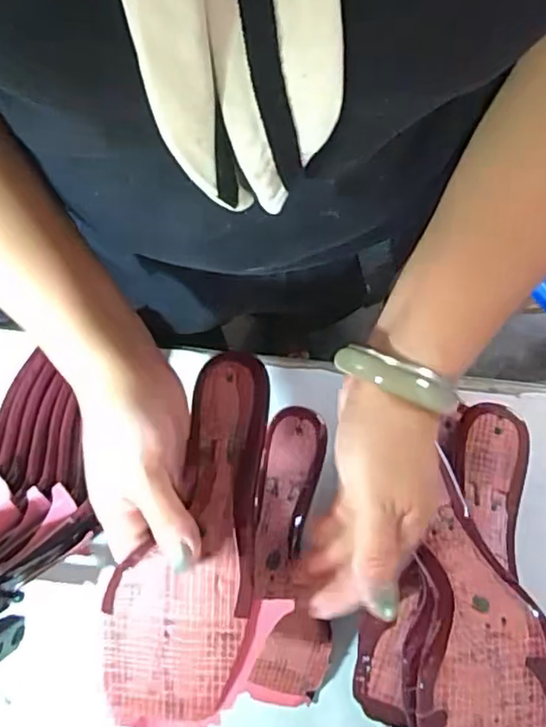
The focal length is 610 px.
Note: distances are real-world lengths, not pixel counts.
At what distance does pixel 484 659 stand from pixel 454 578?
43 mm

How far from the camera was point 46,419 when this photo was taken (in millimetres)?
474

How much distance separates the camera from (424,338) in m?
0.317

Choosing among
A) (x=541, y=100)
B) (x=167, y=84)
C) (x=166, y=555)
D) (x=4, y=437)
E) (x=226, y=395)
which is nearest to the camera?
(x=167, y=84)

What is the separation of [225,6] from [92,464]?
0.875 ft

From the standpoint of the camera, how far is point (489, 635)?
353 millimetres

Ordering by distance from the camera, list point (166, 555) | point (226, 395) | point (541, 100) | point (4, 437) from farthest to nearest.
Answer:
point (4, 437) → point (226, 395) → point (166, 555) → point (541, 100)

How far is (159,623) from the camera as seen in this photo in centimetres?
35.4

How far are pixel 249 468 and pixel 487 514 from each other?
0.174 metres

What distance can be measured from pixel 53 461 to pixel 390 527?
26.4 centimetres

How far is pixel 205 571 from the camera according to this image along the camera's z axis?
34.7 centimetres

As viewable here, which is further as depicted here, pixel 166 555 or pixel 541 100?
pixel 166 555

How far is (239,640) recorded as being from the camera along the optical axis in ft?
1.151

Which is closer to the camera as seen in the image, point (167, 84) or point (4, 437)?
point (167, 84)

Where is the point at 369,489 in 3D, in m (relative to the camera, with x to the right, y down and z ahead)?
(0.049, 0.064, 0.320)

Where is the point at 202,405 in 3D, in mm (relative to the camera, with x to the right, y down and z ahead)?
(-47, 27, 411)

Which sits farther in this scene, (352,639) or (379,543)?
(352,639)

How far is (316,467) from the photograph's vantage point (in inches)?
20.51

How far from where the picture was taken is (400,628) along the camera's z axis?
408 millimetres

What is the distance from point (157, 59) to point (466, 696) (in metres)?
0.354

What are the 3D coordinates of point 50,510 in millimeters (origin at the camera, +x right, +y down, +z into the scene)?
(-155, 102, 433)

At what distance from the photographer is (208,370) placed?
42.3 centimetres

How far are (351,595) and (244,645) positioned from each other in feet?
0.219
